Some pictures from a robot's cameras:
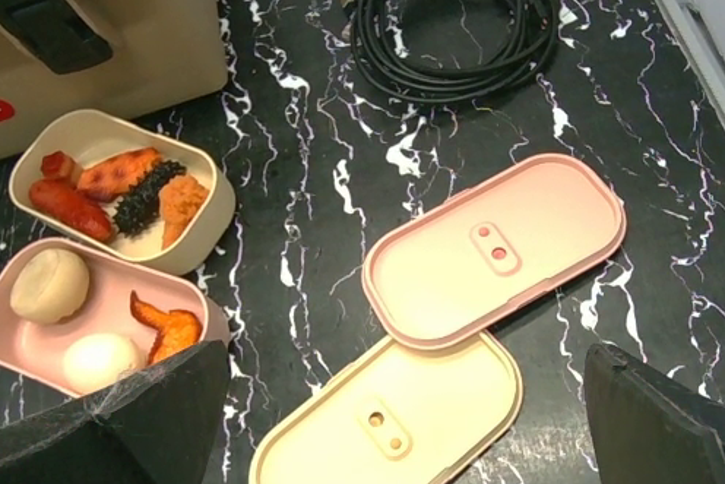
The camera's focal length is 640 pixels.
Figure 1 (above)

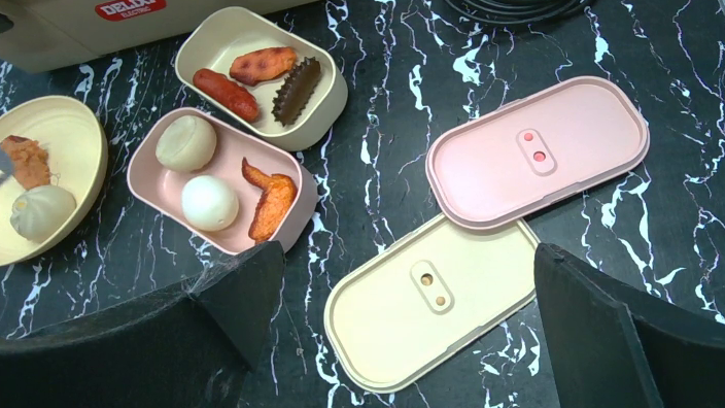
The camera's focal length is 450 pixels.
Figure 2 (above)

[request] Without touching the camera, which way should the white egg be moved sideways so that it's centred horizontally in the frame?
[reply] Right.
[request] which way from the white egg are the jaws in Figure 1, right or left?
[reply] Right.
